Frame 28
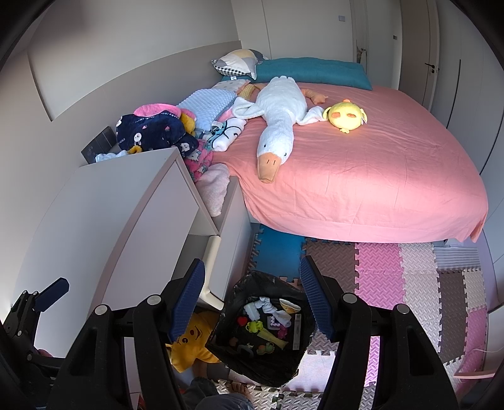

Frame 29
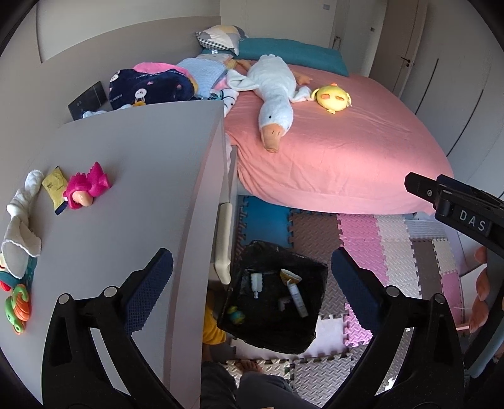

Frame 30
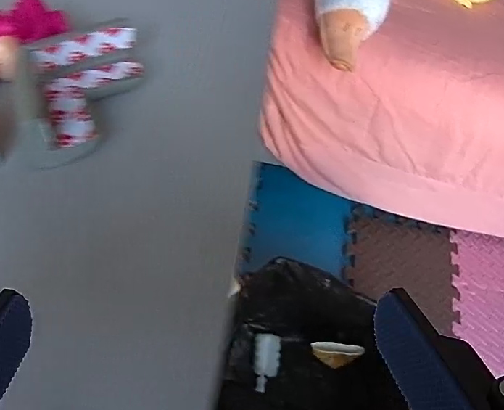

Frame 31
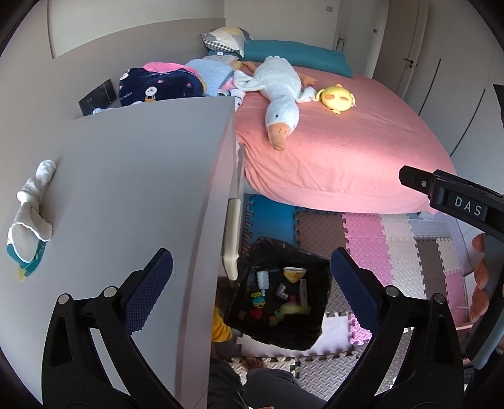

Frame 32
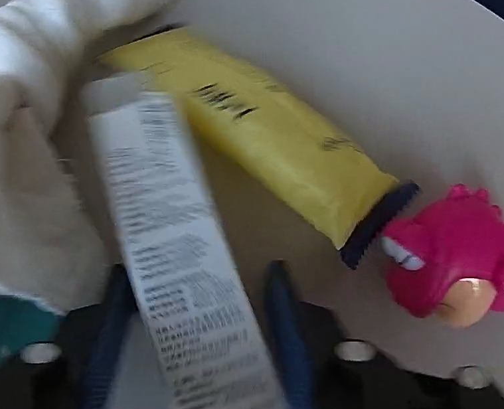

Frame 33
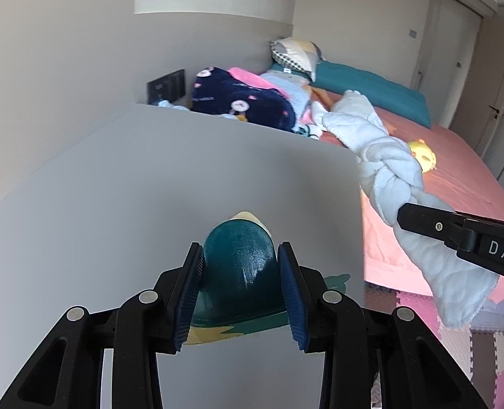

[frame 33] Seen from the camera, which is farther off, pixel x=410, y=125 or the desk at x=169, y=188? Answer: pixel x=410, y=125
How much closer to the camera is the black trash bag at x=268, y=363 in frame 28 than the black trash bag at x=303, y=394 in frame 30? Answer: 10.0 inches
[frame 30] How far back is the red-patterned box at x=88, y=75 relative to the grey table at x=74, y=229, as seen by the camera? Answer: 1.2 inches
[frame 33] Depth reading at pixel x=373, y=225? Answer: 33.3 inches
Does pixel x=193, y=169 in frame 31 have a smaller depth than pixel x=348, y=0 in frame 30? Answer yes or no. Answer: yes
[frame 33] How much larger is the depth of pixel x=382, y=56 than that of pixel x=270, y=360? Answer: 81.6 inches
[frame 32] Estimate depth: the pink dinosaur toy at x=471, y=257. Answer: 4.0 inches
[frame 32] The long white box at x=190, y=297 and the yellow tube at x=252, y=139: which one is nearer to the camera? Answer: the long white box
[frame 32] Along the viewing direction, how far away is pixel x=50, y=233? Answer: 4.1 inches
